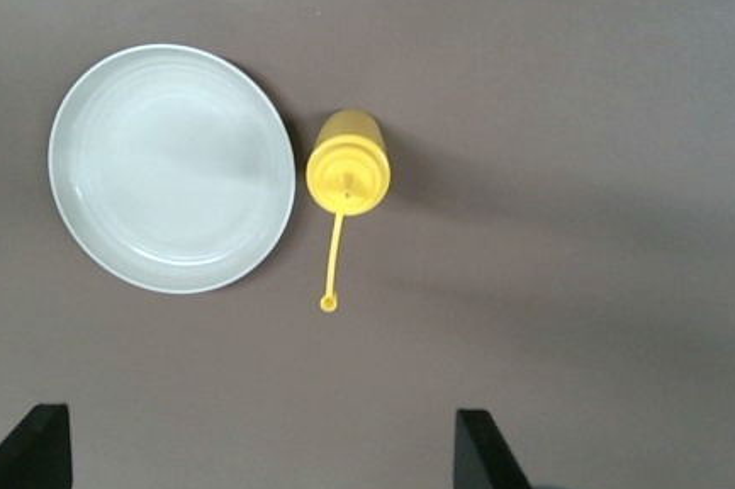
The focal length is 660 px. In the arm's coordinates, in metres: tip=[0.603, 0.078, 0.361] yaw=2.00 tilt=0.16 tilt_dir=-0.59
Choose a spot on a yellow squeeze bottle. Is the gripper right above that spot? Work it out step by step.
Yellow squeeze bottle: at (347, 165)
Spot straight below the gripper: (339, 217)
Error right in the picture ≈ 0.004 m
Error up in the picture ≈ 0.031 m
Picture right, in the arm's axes = (cos(yaw), sin(yaw)) = (cos(2.00), sin(2.00)) = (-0.416, 0.909)
Picture up, in the arm's axes = (-sin(yaw), cos(yaw)) = (-0.909, -0.416)
Move = error right * picture right + error up * picture up = 0.004 * (-0.416, 0.909) + 0.031 * (-0.909, -0.416) = (-0.030, -0.009) m
Goal = tip + move = (0.603, 0.078) + (-0.030, -0.009) = (0.573, 0.069) m
Distance to move = sqrt((-0.030)^2 + (-0.009)^2) = 0.031 m
Lined up (within 0.02 m)? 0.031 >= 0.02, so no
